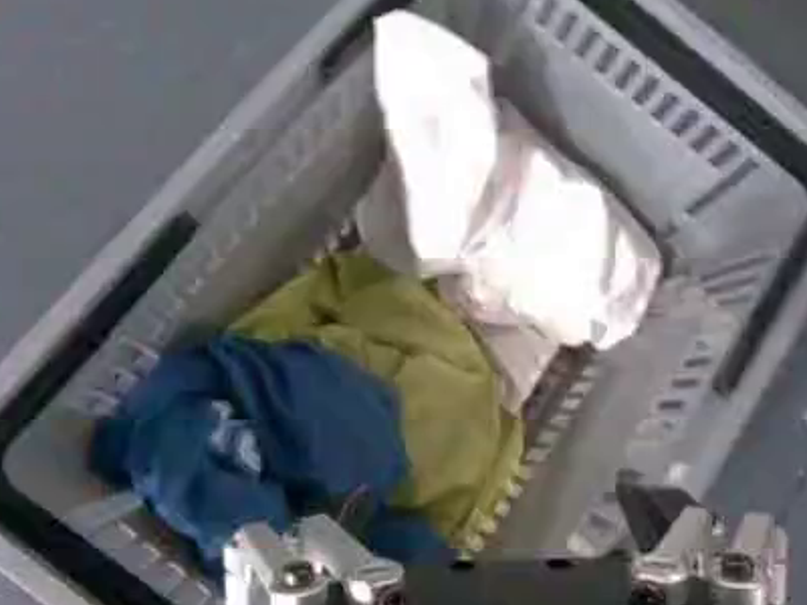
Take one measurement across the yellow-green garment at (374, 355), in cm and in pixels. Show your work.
Physical span ~ 21.8 cm
Edge pixels: (301, 275), (503, 495)
Span in the image = sqrt((503 - 301)**2 + (495 - 275)**2) = 299 px
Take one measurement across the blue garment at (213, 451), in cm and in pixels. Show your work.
Physical span ~ 17.2 cm
Edge pixels: (93, 456), (401, 444)
Span in the image = sqrt((401 - 93)**2 + (456 - 444)**2) = 308 px
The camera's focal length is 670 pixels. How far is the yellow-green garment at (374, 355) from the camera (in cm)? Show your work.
Depth = focal length * physical span / span in the image = 670 * 21.8 / 299 = 48.8 cm
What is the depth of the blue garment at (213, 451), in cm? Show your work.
Depth = focal length * physical span / span in the image = 670 * 17.2 / 308 = 37.4 cm
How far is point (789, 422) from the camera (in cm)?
59.0
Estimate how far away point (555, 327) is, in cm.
50.2
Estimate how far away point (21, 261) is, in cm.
48.0
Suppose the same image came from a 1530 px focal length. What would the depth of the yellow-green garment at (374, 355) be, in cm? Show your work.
Depth = focal length * physical span / span in the image = 1530 * 21.8 / 299 = 111.6 cm
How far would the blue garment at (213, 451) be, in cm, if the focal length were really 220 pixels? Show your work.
Depth = focal length * physical span / span in the image = 220 * 17.2 / 308 = 12.3 cm
